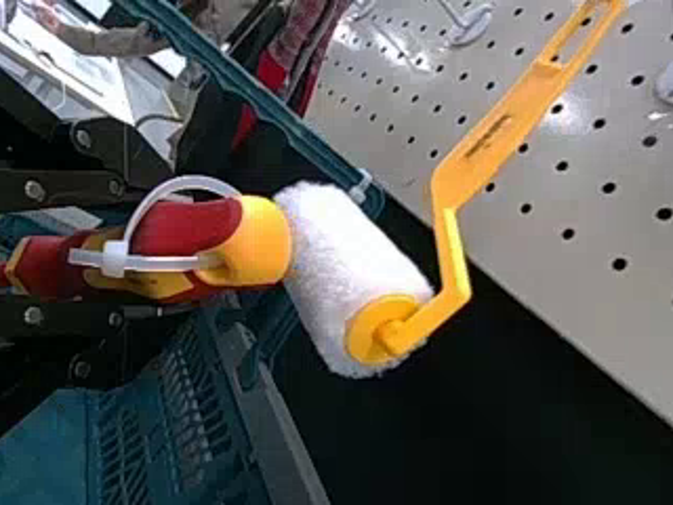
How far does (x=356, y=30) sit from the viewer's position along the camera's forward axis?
0.460 meters

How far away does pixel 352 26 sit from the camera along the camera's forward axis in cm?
47.0

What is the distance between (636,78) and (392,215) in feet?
0.530

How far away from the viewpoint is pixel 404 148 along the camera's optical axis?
0.325 meters

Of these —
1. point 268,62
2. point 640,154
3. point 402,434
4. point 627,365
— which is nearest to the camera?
point 627,365

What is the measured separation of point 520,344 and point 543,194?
8.0 cm

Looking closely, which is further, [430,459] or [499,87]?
[499,87]

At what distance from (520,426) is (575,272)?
2.94 inches

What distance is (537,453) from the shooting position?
0.618 feet

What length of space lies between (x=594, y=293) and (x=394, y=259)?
10.4 cm

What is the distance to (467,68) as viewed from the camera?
31.7cm

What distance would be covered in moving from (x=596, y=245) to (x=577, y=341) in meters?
0.047

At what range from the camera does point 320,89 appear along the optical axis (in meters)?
0.454

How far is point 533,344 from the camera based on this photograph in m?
0.210

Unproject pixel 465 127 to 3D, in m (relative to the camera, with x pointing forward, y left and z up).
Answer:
(0.293, -0.085, 0.082)

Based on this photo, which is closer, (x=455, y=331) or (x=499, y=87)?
(x=455, y=331)

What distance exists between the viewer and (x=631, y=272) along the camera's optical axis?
7.34 inches

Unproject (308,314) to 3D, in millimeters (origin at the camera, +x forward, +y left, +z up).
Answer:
(154, 9, -21)

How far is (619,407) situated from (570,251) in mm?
72

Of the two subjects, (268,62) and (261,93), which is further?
(268,62)

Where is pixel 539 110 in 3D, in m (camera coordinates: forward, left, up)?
(0.151, -0.070, 0.049)

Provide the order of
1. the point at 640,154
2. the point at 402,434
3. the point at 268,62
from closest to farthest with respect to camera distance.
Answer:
the point at 640,154, the point at 402,434, the point at 268,62

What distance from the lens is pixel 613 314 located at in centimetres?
18.5
